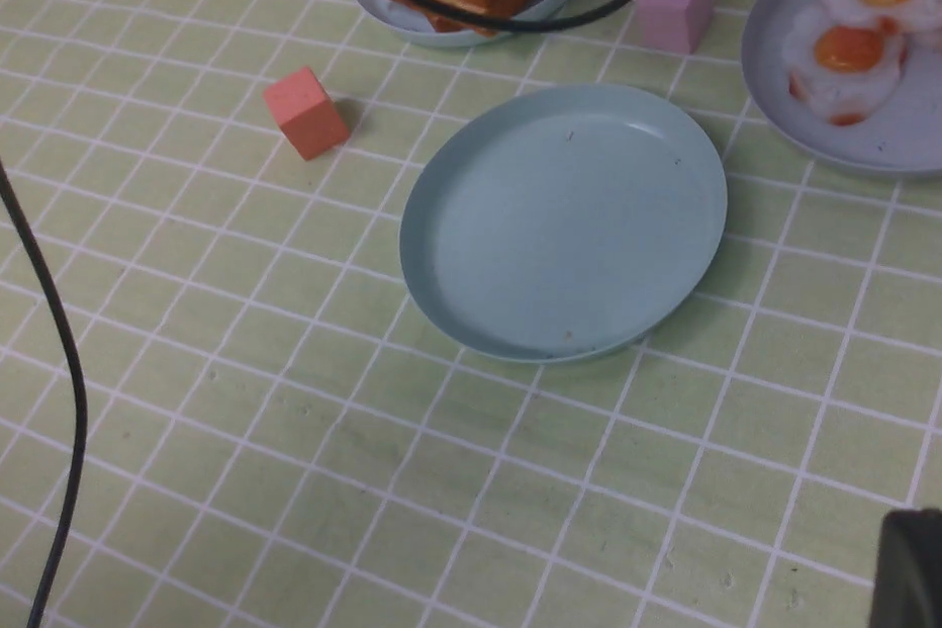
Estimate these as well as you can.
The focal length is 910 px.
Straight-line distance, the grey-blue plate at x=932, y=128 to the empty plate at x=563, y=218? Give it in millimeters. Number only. 206
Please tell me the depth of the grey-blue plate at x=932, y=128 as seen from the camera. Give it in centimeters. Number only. 49.5
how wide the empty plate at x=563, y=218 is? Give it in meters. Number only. 0.187
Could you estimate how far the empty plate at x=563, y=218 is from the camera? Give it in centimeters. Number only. 52.9
